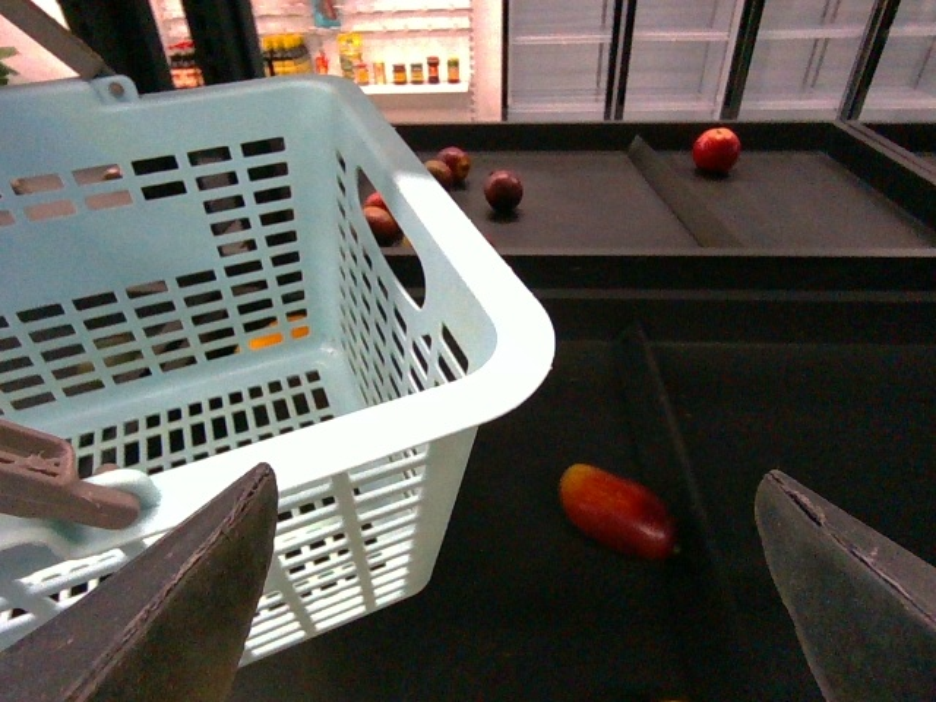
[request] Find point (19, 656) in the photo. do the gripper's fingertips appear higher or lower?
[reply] higher
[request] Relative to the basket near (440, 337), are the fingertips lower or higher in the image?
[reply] lower
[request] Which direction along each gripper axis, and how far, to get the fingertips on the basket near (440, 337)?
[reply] left: 20 millimeters, down: 42 millimeters and forward: 135 millimeters
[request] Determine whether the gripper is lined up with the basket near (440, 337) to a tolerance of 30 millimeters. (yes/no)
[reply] no
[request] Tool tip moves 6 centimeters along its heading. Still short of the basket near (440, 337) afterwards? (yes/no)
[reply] yes
